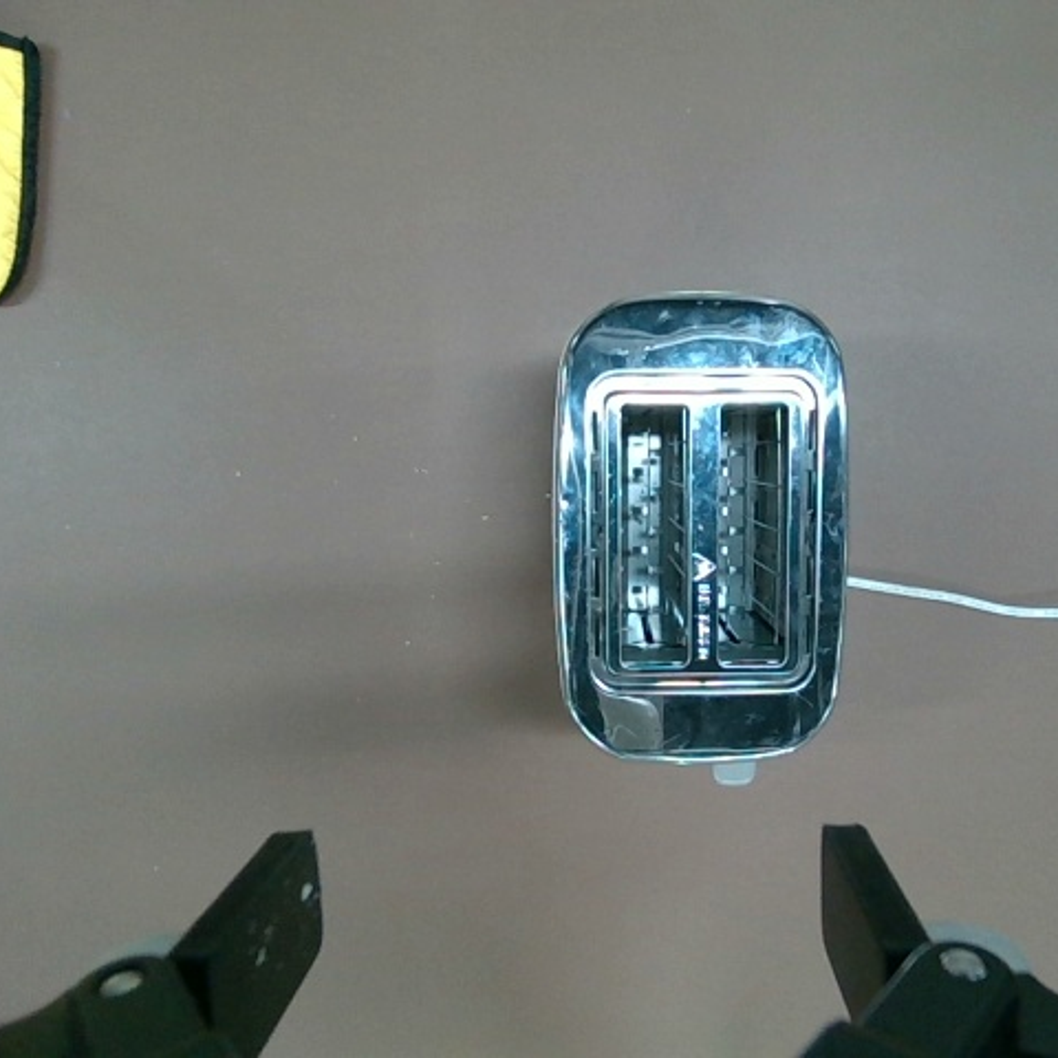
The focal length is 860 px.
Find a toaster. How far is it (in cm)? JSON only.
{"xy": [704, 532], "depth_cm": 45.5}
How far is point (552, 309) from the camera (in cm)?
61.4
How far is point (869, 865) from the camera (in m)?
0.131
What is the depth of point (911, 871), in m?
0.659
